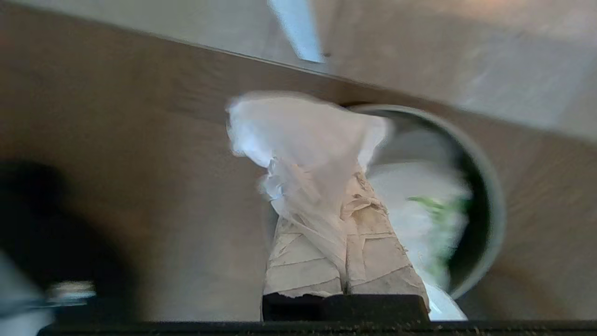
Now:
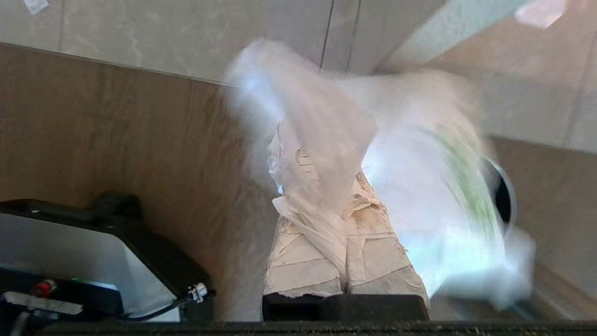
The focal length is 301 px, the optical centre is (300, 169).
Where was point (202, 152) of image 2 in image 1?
[128, 115]
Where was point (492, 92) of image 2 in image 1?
[510, 59]
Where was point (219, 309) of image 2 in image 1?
[144, 303]
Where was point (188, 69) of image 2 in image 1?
[114, 10]
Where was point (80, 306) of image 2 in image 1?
out of view
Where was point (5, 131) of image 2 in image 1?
out of view
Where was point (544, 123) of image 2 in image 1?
[583, 107]
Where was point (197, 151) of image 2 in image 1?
[123, 113]
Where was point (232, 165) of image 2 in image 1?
[163, 133]
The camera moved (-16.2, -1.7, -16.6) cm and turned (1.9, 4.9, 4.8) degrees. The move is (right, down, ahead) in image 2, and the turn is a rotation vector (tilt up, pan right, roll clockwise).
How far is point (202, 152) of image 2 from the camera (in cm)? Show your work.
In image 1: (128, 115)
Lens distortion: small
Without the rotation = (128, 115) rotated by (-1.9, -4.9, -4.8) degrees = (89, 139)
Shift in x = 89 - 202 = -113 px
Pixels from centre = 89 - 300 = -211 px
Depth = (focal length · move right - pixels from centre · move ahead) / shift = (301 · (-16.2) - (-211) · (-16.6)) / (-113) = (-4876.2 - 3502.6) / (-113) = -8378.8 / (-113) = 74.1 cm
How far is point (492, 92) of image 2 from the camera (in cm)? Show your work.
In image 1: (510, 59)
Lens distortion: small
Without the rotation = (510, 59) rotated by (-1.9, -4.9, -4.8) degrees = (463, 61)
Shift in y = 61 - 92 = -31 px
Pixels from centre = 61 - 169 = -108 px
Depth = (focal length · move down - pixels from centre · move ahead) / shift = (301 · (-1.7) - (-108) · (-16.6)) / (-31) = (-511.7 - 1792.8) / (-31) = -2304.5 / (-31) = 74.3 cm
